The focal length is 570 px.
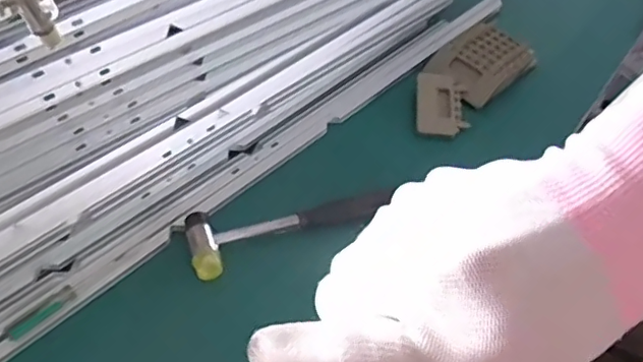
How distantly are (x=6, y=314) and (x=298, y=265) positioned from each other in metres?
0.236

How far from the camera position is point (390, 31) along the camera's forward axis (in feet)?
2.368

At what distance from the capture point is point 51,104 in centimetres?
48.1

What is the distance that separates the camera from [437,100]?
65.2 centimetres

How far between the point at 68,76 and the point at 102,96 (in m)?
0.031

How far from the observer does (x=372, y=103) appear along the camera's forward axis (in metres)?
0.629

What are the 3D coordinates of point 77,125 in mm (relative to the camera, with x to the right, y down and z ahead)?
(-204, -46, 480)

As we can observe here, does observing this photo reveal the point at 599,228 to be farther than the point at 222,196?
No

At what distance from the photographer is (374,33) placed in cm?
70.6

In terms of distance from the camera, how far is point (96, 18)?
0.503 meters

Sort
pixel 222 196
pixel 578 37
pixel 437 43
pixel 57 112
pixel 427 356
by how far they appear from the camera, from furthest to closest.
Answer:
pixel 578 37 → pixel 437 43 → pixel 222 196 → pixel 57 112 → pixel 427 356

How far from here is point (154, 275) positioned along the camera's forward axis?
0.488 meters

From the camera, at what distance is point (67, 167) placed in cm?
47.9

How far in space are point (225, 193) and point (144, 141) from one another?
9.0 cm

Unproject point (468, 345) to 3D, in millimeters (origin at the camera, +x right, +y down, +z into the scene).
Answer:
(39, 44, 154)

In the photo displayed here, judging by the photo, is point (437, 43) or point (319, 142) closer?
point (319, 142)

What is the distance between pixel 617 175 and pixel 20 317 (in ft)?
1.459

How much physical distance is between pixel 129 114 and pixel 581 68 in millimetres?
701

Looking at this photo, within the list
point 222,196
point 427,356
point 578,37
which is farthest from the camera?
point 578,37

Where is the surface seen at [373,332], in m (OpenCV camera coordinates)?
(0.015, 0.044, 0.166)

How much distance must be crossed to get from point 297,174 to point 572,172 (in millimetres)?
456

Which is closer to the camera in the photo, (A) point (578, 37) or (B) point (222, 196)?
(B) point (222, 196)

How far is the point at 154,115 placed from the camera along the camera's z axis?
52.3 centimetres
